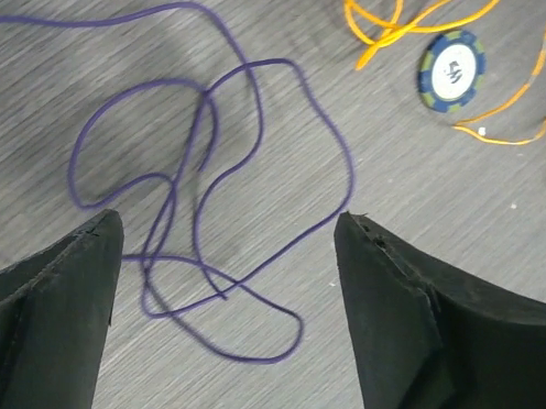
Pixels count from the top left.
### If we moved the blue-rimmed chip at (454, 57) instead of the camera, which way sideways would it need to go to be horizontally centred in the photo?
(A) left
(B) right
A

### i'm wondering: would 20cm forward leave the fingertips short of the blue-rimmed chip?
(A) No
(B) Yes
A

